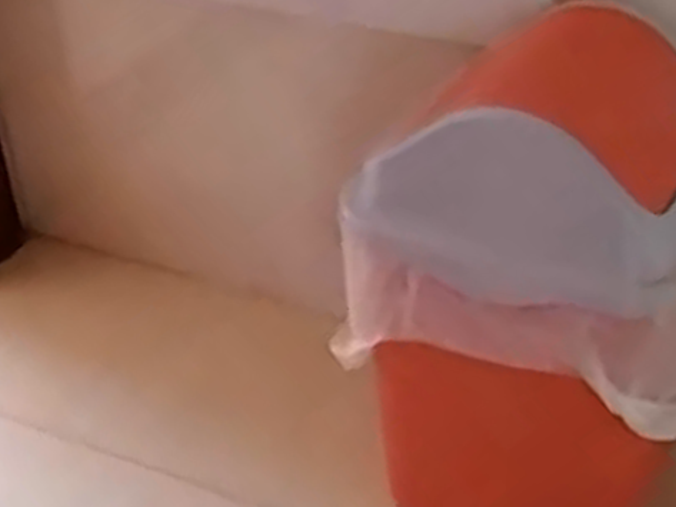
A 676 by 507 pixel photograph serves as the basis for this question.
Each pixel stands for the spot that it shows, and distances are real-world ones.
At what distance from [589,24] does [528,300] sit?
0.211 metres

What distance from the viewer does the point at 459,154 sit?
1.963 ft

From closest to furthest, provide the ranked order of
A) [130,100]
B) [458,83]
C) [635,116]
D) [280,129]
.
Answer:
[635,116], [458,83], [280,129], [130,100]

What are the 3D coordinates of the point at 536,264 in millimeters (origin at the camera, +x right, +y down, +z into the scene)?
(102, 6, 583)

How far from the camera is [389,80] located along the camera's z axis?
0.813 meters

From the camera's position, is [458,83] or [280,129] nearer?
[458,83]

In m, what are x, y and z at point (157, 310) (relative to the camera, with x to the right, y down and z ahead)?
(-0.151, 0.048, 0.988)

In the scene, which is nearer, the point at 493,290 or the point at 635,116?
the point at 493,290

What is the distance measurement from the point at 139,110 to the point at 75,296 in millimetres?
170

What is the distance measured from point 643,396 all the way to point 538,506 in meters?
0.174

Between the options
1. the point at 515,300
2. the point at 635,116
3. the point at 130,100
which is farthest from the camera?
the point at 130,100

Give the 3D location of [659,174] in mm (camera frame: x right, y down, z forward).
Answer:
(202, -50, 709)

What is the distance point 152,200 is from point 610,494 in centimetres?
48.3

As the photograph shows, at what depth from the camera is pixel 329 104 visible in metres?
0.866

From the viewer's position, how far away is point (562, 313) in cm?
58.3

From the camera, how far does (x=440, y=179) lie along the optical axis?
605 mm

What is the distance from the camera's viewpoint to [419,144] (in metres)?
0.610

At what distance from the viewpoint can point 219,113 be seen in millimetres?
954

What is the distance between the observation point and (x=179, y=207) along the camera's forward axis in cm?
100.6

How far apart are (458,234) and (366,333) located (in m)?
0.100

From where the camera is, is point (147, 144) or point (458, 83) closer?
point (458, 83)

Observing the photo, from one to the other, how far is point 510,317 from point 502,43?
237 mm

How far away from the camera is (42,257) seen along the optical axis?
1.063 metres
